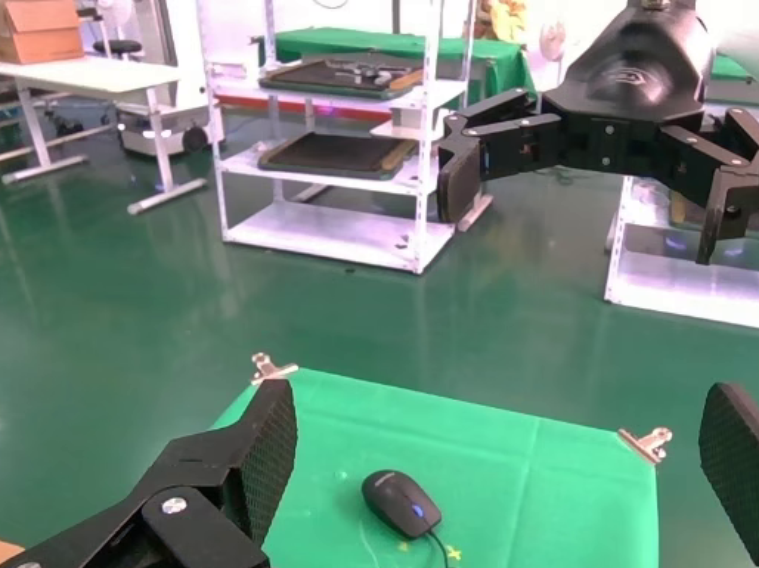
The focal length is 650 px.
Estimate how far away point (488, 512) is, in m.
0.733
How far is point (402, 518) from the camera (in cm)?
69.2
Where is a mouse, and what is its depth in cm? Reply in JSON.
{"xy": [395, 494], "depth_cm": 70.2}
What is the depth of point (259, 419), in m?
0.136
